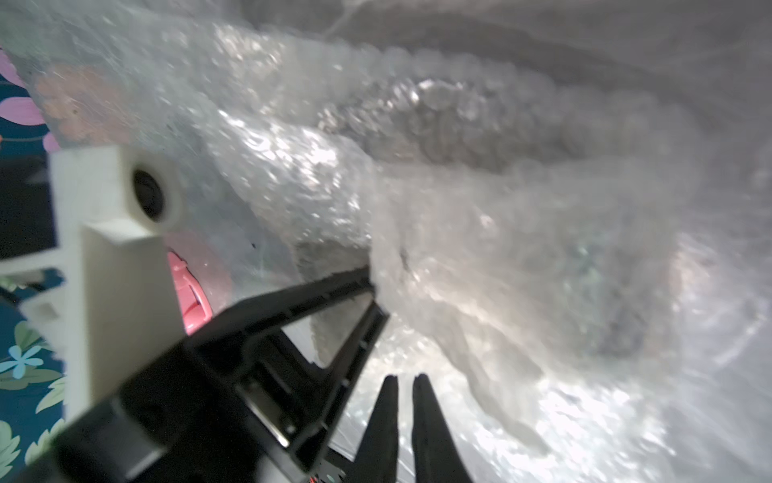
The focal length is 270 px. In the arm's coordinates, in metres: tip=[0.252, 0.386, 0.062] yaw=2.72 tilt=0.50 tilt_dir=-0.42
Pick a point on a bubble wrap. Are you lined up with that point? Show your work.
Bubble wrap: at (534, 149)
Going straight down, the gripper lands at: (439, 305)
Error right in the image ~ 0.027 m
Error up in the image ~ 0.072 m
Image right, in the arm's axes = (cos(yaw), sin(yaw)) = (cos(2.72), sin(2.72)) = (-0.912, 0.409)
Image up, in the arm's axes = (-sin(yaw), cos(yaw)) = (-0.409, -0.912)
Move = error right * image right + error up * image up = 0.027 * (-0.912, 0.409) + 0.072 * (-0.409, -0.912) = (-0.054, -0.055) m
New position = tip + move = (0.252, 0.386) + (-0.054, -0.055) = (0.198, 0.331) m
Length of the move = sqrt((-0.054)**2 + (-0.055)**2) = 0.077 m
Lined up (within 0.02 m)? 0.077 >= 0.02, so no
